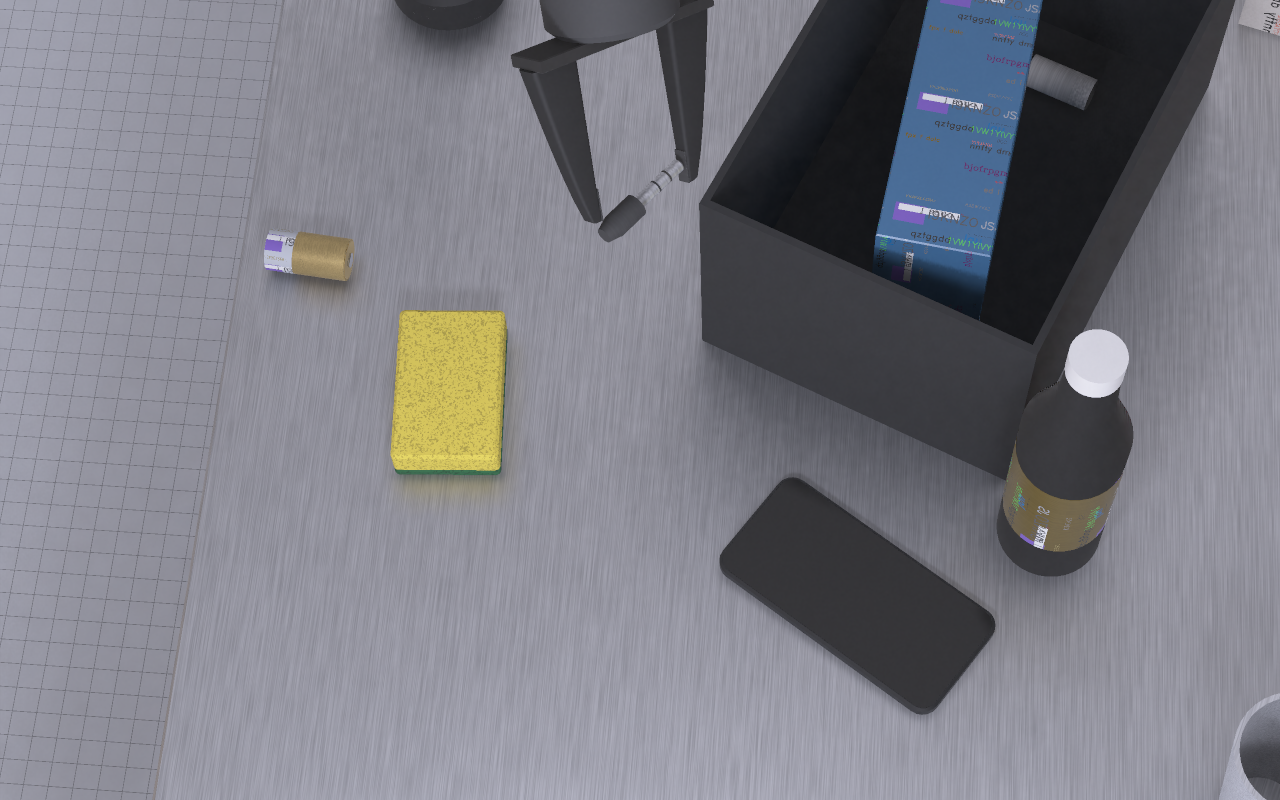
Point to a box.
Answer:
(956,149)

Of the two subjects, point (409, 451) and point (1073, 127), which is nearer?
point (409, 451)

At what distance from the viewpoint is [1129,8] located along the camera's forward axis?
5.305ft

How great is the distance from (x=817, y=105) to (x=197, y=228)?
3.559 ft

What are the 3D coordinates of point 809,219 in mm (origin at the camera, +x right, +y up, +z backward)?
(104, 110, -1620)

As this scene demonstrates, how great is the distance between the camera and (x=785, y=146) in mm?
1551

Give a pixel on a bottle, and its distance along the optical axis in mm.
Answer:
[1068, 461], 1386 mm

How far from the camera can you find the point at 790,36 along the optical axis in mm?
1679

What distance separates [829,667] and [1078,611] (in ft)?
0.48

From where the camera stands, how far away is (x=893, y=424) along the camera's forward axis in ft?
5.11

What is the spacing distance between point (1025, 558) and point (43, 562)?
116.4cm

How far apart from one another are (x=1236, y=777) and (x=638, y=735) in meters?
0.33

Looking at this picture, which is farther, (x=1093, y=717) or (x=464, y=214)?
(x=464, y=214)

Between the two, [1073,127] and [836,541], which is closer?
[836,541]

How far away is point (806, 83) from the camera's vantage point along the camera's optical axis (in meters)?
1.53

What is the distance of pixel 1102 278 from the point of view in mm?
1553

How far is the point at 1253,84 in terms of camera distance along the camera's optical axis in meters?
1.65

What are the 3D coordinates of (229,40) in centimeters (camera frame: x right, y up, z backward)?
(-40.5, 35.5, -261.7)

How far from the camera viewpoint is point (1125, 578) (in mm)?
1520
